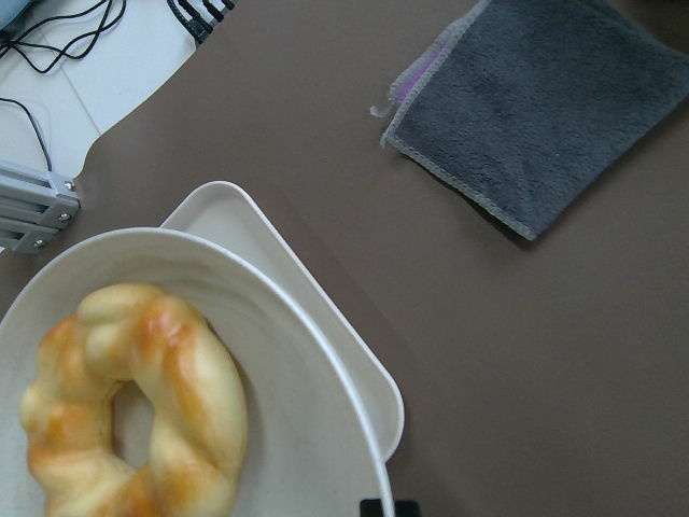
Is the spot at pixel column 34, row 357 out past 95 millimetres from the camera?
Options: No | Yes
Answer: Yes
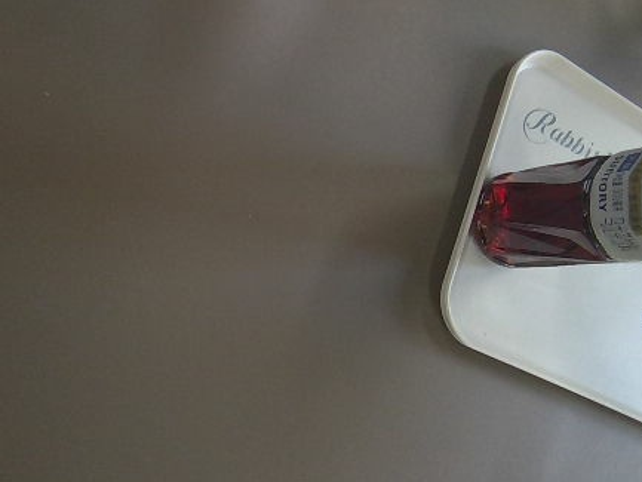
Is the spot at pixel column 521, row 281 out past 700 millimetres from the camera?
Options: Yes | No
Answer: No
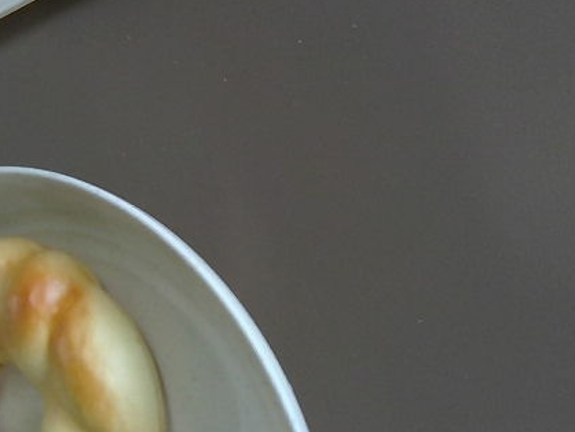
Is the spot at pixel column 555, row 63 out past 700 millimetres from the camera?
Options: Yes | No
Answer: No
